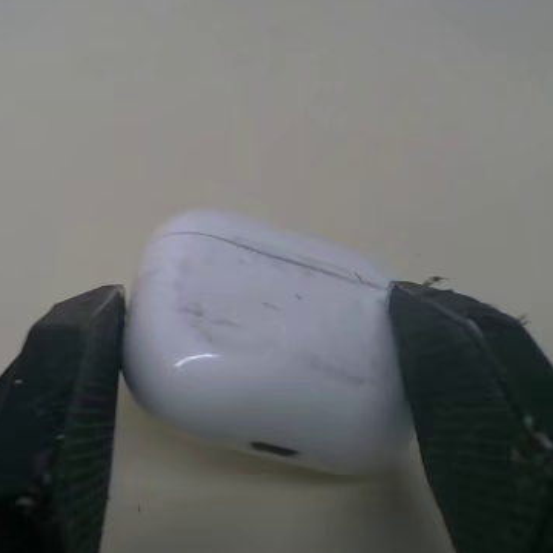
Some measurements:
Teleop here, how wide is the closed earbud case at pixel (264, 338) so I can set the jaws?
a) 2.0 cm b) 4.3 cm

b)

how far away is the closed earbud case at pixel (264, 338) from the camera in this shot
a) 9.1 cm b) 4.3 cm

a)

